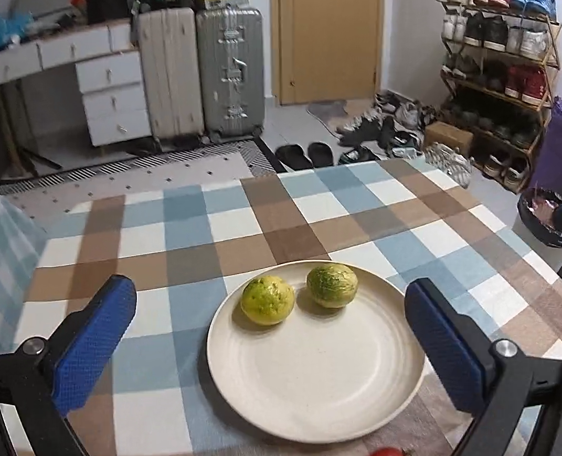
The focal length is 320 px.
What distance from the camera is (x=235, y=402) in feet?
0.75

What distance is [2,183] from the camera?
54.72 inches

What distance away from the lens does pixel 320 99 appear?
2345 millimetres

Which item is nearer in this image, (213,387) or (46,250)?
(213,387)

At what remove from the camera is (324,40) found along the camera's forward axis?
205.5 cm

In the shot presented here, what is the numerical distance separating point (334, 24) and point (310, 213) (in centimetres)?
213.3

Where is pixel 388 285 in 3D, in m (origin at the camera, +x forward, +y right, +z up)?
(0.319, 0.110, -0.062)

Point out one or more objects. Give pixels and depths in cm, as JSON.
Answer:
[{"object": "plate", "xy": [315, 380], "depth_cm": 26.4}, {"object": "bench", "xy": [152, 223], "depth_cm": 44.3}]

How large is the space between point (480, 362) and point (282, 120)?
2102mm

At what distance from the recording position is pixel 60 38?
1.10m

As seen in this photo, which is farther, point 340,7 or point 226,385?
point 340,7

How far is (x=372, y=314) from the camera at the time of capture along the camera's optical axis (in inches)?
12.51

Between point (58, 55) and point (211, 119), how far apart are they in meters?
0.92

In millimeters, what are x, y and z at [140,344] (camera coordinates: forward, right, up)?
(288, -138, -121)

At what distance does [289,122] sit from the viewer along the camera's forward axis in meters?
2.00

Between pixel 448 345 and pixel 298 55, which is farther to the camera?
pixel 298 55

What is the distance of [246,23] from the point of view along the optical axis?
1381 mm

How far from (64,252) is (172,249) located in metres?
0.17
